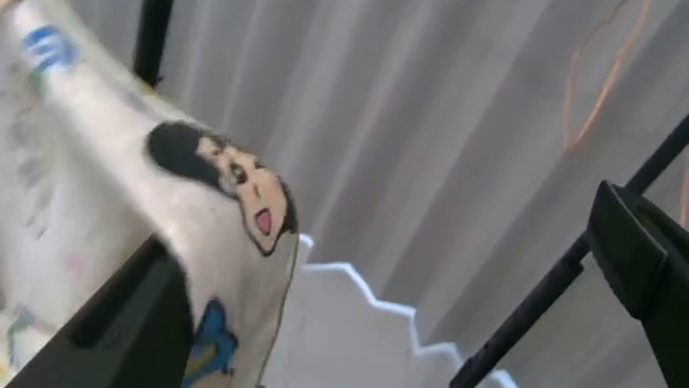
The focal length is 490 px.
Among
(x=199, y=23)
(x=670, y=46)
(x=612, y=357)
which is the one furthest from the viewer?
(x=199, y=23)

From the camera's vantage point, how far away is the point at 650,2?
951 millimetres

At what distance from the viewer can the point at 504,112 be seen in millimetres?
1154

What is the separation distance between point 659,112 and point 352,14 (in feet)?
2.472

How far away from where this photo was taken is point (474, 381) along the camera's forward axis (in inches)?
28.04

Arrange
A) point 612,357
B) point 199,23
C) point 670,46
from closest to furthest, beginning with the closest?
point 670,46 → point 612,357 → point 199,23

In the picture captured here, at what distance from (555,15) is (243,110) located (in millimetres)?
912

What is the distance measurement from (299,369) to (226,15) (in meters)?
1.008

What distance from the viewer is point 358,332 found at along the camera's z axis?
1.378 metres

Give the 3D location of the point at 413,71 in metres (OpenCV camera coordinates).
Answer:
(0.175, -0.306, 1.226)

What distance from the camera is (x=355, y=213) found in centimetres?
144.8

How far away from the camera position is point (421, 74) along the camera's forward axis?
1222 millimetres

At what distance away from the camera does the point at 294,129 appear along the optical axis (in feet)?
4.807

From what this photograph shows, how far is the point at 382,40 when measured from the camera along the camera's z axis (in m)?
1.241

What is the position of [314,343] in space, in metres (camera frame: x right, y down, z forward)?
(-0.079, 0.397, 1.292)

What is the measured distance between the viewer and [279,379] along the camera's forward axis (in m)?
1.164

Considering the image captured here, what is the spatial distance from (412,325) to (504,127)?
2.177 ft

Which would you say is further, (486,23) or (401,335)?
(401,335)

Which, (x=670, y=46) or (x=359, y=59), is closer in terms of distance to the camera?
(x=670, y=46)

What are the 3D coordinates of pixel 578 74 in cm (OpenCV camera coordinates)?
(51.7, -26.4, 105.5)

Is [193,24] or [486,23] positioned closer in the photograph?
[486,23]

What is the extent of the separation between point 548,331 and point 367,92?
0.805 metres

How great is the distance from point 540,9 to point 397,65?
1.177 ft
